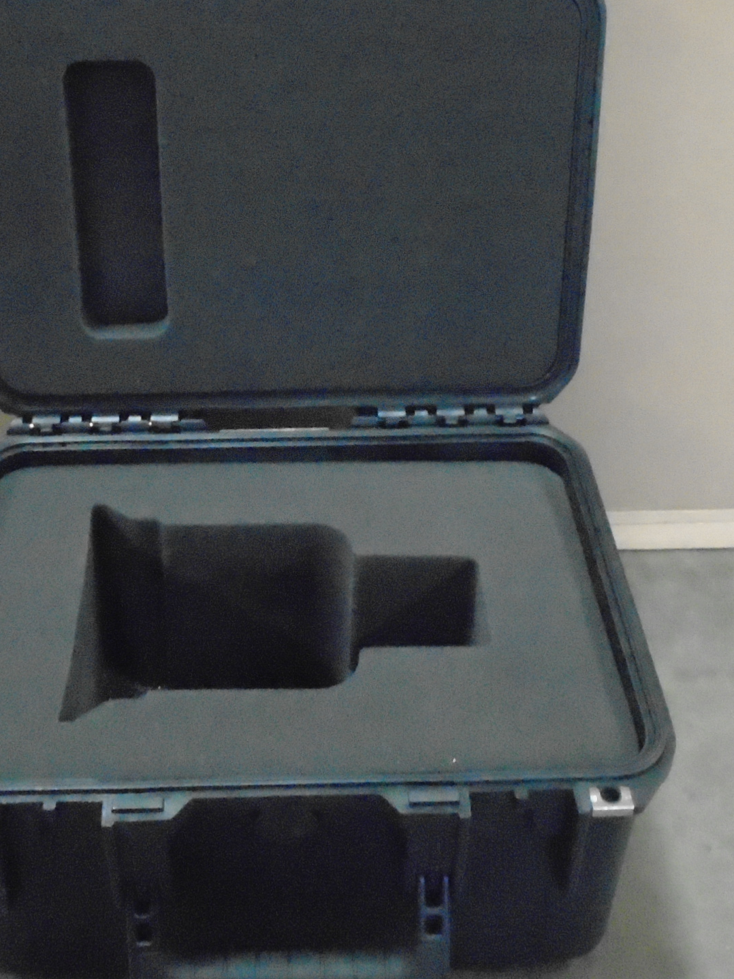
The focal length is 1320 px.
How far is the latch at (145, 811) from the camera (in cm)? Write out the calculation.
Edge pixels: (101, 809), (189, 800)
Real size ≈ 4.6 cm
Size in pixels = sqrt((189 - 101)^2 + (809 - 800)^2) = 88 px
Distance from the camera = focal length * real size / size in pixels = 1320 * 4.6 / 88 = 69.0 cm
